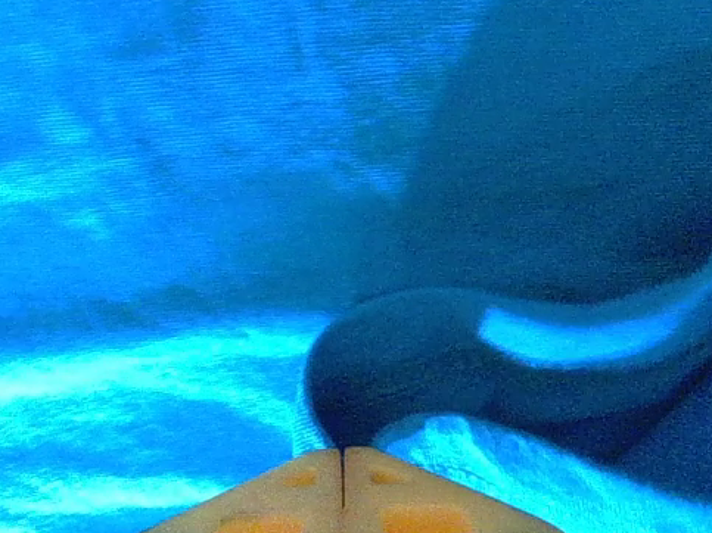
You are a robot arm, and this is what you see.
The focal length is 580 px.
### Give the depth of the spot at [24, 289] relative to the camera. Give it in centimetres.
10.9 centimetres, roughly.

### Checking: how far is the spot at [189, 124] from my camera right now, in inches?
Depth: 3.7 inches.

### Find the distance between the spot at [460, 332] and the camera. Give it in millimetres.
Maybe 106 millimetres.

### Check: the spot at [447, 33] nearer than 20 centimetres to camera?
yes

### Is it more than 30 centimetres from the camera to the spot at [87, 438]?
no

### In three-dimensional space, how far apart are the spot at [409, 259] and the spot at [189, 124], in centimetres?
approx 4.4 centimetres

